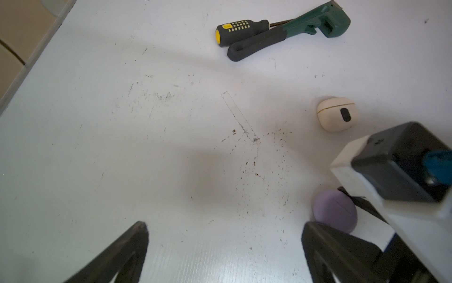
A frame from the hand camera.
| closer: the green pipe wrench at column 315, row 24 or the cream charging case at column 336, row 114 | cream charging case |
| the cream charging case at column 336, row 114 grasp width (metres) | 0.053 |
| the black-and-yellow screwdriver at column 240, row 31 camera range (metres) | 0.242 |
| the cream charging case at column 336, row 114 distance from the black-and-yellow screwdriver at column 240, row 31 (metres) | 0.181 |
